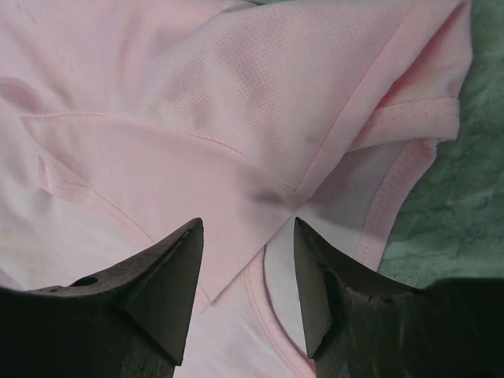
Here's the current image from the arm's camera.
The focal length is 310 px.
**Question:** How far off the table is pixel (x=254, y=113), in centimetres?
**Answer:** about 1.9cm

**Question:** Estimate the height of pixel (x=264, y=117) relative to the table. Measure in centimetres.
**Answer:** about 1.8cm

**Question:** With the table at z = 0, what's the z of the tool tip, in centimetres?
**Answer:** about 2.4cm

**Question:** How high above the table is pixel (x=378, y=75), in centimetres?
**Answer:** about 1.5cm

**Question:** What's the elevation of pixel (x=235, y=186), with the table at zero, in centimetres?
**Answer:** about 0.0cm

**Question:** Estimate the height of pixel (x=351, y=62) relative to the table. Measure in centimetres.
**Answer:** about 1.6cm

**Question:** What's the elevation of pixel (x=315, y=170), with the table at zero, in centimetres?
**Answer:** about 1.5cm

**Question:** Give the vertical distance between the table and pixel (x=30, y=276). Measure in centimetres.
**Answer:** about 0.0cm

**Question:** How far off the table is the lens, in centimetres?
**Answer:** about 13.9cm

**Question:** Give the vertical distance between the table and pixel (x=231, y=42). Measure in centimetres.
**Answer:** about 1.9cm

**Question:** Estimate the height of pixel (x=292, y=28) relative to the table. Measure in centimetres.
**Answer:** about 1.7cm

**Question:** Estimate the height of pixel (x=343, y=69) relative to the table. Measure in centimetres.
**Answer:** about 1.7cm

